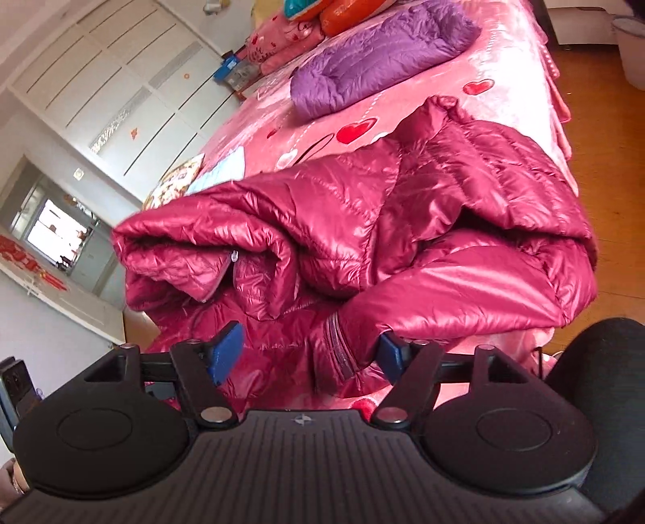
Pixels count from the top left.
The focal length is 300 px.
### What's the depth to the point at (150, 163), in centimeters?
225.2

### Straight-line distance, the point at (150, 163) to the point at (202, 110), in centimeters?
70.6

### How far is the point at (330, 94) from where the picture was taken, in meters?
0.646

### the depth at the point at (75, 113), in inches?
67.1

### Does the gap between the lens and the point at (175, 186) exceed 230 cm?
No.

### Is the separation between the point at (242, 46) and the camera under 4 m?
Yes.

